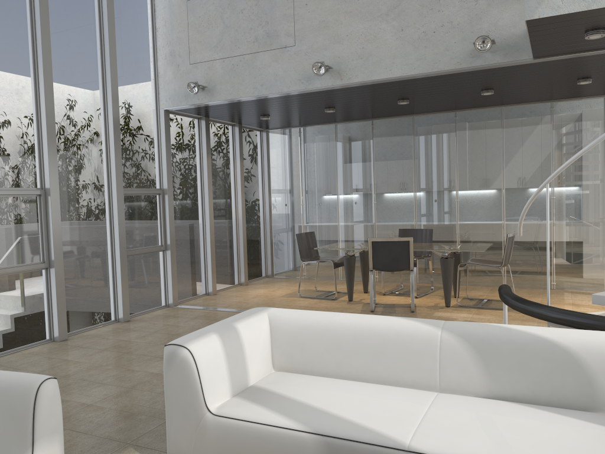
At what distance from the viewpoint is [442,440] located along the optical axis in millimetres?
2223

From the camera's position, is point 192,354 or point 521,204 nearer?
point 192,354

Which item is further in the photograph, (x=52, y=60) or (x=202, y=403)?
(x=52, y=60)

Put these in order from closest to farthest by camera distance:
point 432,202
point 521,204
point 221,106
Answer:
1. point 221,106
2. point 521,204
3. point 432,202

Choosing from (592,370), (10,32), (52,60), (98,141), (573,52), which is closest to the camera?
(592,370)

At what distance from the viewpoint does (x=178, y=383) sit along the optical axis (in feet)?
8.81

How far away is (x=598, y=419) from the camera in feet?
7.76

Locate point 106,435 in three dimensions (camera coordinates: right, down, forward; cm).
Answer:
(-122, 129, 324)

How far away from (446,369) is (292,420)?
0.88 m

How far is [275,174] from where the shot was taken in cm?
950

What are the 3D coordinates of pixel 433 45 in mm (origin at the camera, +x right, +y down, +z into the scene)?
(1358, -1886, 5438)

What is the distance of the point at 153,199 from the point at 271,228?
9.91 feet

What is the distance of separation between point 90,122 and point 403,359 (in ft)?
15.8

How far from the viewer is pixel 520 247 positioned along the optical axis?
7.76m

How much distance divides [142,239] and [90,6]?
9.32 ft

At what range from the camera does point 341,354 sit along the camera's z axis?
304 centimetres

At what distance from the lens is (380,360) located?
2934 millimetres

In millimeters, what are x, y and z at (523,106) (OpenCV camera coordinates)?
(3209, -1757, 7620)

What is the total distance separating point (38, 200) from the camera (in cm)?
546

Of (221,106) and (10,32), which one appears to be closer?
(10,32)

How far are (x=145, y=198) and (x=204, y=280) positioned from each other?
5.68 ft

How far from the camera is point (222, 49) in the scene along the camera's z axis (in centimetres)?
657

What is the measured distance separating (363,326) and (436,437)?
88cm
